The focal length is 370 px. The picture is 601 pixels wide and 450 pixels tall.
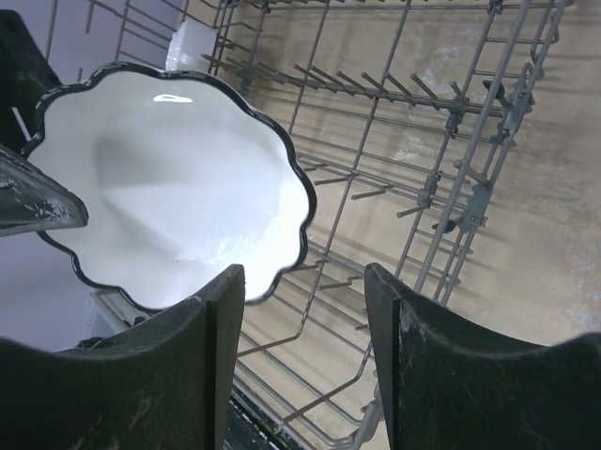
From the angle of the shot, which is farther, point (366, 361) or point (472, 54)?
point (366, 361)

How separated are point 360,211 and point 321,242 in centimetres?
6.6

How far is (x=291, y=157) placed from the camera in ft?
0.553

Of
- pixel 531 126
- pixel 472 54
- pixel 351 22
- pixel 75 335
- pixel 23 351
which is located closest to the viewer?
pixel 23 351

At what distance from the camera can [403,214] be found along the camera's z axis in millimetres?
401

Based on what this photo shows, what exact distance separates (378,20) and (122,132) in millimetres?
372

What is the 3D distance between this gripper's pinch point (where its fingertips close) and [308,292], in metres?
0.335

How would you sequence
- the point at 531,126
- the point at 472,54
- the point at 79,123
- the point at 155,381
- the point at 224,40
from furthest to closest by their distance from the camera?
1. the point at 224,40
2. the point at 472,54
3. the point at 531,126
4. the point at 79,123
5. the point at 155,381

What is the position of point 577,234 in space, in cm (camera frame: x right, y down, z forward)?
(23.3, 0.4, 31.3)

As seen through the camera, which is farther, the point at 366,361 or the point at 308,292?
the point at 308,292

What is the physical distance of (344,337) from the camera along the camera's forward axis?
44.4 centimetres

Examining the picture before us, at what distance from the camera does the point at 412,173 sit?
0.403m

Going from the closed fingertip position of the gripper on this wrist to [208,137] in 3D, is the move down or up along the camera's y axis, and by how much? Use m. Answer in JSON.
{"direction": "up", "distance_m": 0.061}

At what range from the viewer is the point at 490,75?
1.162ft

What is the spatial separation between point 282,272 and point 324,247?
0.267 metres

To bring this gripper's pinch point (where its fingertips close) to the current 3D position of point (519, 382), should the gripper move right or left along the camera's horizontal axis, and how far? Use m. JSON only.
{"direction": "right", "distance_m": 0.029}

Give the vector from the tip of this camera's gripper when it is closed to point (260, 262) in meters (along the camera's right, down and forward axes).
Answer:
(-0.025, 0.002, 0.058)

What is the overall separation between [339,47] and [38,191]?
0.411m

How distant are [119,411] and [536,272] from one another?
361 mm

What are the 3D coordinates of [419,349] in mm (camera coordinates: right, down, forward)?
(24, 26, 79)

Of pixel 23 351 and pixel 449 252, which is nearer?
pixel 23 351

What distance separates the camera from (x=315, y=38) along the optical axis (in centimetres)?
49.0

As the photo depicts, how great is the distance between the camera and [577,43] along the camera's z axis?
319 millimetres

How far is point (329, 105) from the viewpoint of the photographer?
475 mm

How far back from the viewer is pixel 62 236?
0.618 feet

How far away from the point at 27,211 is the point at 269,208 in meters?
0.112

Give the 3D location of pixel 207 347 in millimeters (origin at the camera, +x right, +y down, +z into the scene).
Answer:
(-26, 30, 94)
